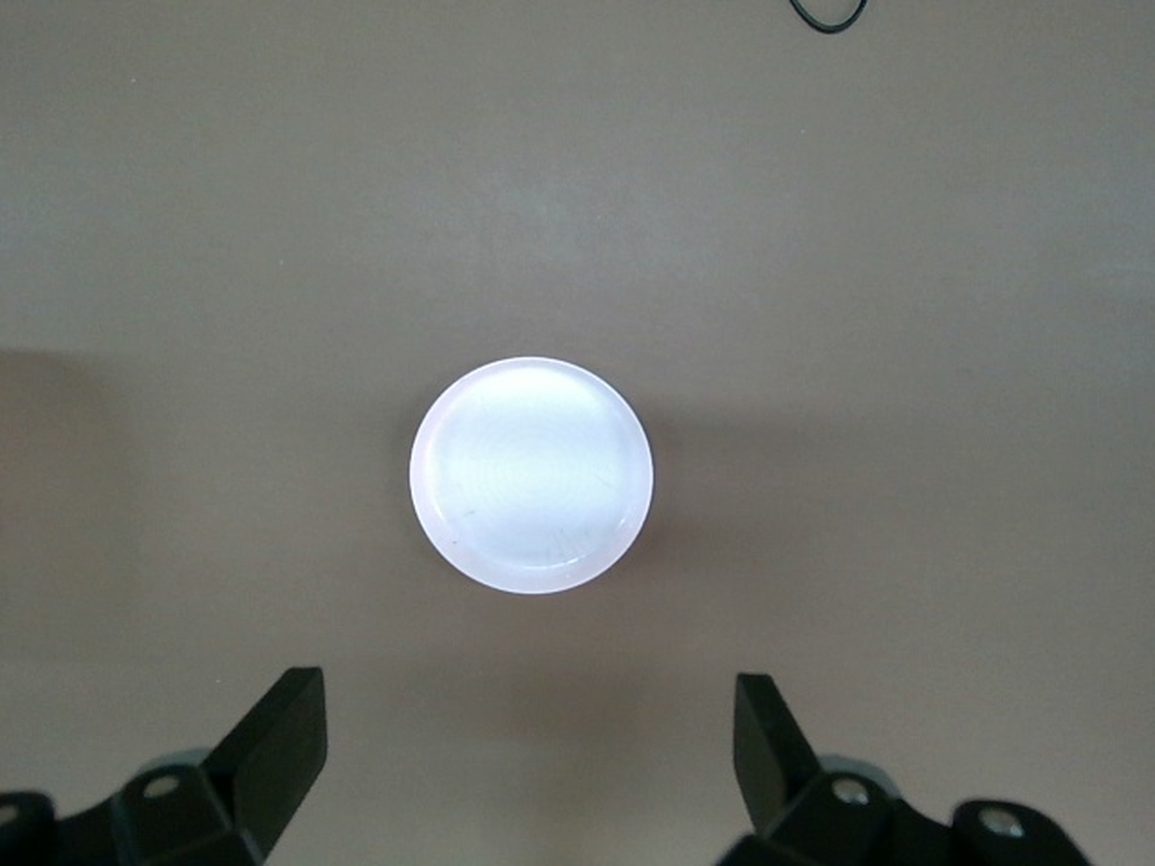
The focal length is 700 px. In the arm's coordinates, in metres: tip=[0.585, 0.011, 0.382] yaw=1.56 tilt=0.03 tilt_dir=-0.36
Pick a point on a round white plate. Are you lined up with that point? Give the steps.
Round white plate: at (531, 468)
Spot straight below the gripper: (568, 442)
Error right in the picture ≈ -0.029 m
Error up in the picture ≈ -0.020 m
Picture right, in the arm's axes = (cos(yaw), sin(yaw)) = (cos(1.56), sin(1.56)) = (0.011, 1.000)
Picture up, in the arm's axes = (-sin(yaw), cos(yaw)) = (-1.000, 0.011)
Move = error right × picture right + error up × picture up = -0.029 × (0.011, 1.000) + (-0.020) × (-1.000, 0.011) = (0.020, -0.029) m
New position = tip + move = (0.585, 0.011) + (0.020, -0.029) = (0.605, -0.018) m
Distance to move = √(0.020² + (-0.029)²) = 0.035 m
Lined up (within 0.02 m)? 0.035 ≥ 0.02, so no
